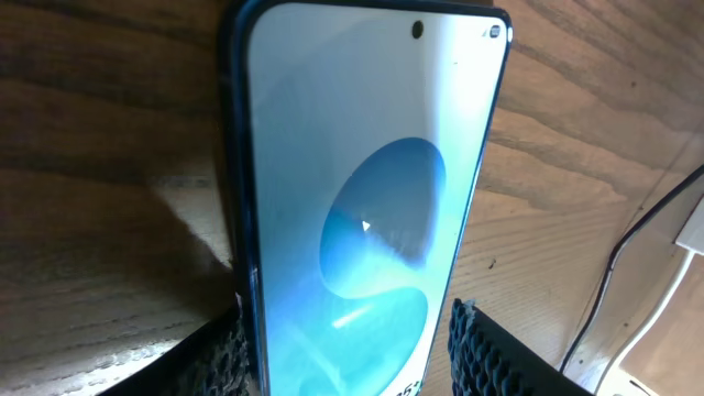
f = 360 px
How much do the fingers need to go left or right to get in line with the phone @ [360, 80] in mm? No need to be exact. right 2
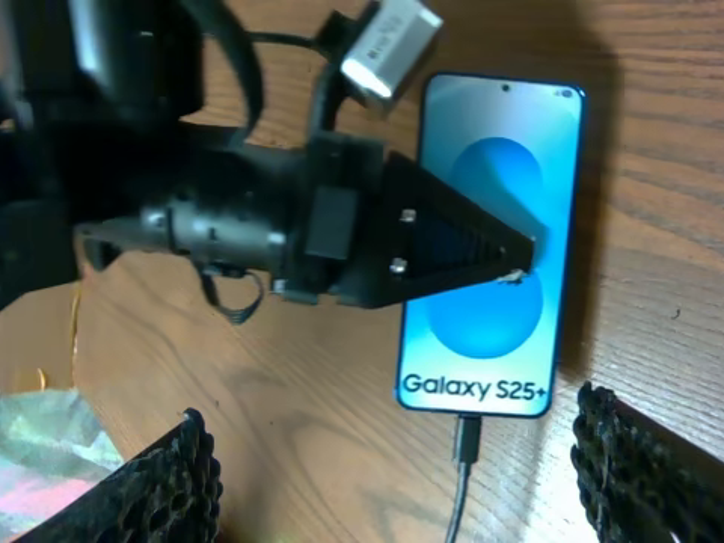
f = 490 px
How much do the fingers need to go left or right to get in line with the phone in mm? No need to be exact. right 52
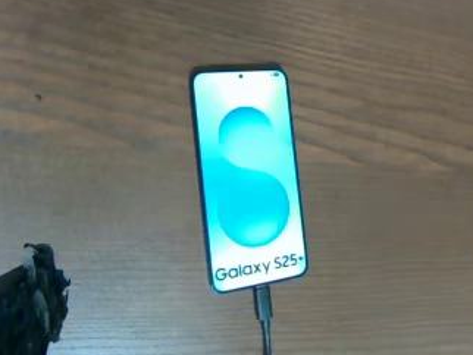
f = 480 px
How much do the fingers need to go left or right to get in line with the phone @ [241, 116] in mm? No need to be exact. left 28
